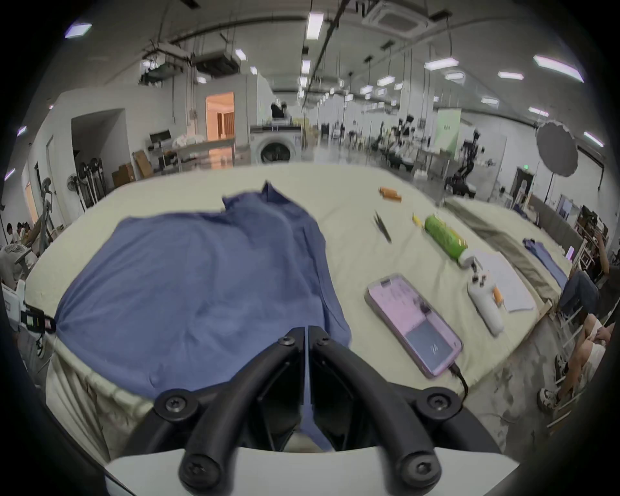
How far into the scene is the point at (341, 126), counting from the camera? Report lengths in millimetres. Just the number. 6398
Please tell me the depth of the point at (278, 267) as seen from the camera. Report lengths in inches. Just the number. 12.3
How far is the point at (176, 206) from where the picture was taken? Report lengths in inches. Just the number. 20.4
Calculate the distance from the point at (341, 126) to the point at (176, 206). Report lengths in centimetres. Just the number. 783.6
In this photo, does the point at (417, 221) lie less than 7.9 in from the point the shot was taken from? Nope.
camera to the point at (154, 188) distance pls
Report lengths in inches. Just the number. 28.9
